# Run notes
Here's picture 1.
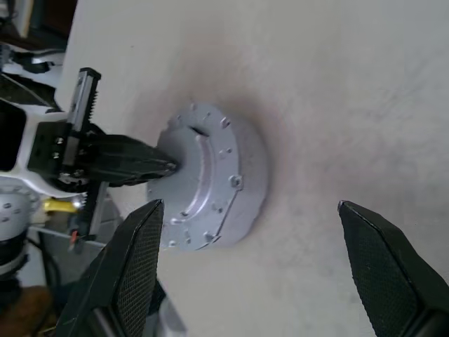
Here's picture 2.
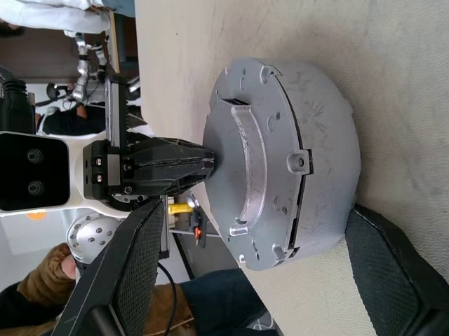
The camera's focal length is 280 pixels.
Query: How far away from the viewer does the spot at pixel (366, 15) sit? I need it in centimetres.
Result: Around 9.6 centimetres
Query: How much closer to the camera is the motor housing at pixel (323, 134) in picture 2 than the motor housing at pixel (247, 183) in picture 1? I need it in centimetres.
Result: 6.8 centimetres
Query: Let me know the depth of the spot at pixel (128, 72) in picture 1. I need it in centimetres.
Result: Around 33.6 centimetres
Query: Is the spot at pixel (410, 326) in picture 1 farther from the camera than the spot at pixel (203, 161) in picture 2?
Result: No
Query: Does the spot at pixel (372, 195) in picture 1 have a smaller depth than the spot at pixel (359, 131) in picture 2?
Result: No
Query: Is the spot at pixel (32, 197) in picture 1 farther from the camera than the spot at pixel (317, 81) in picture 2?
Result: Yes
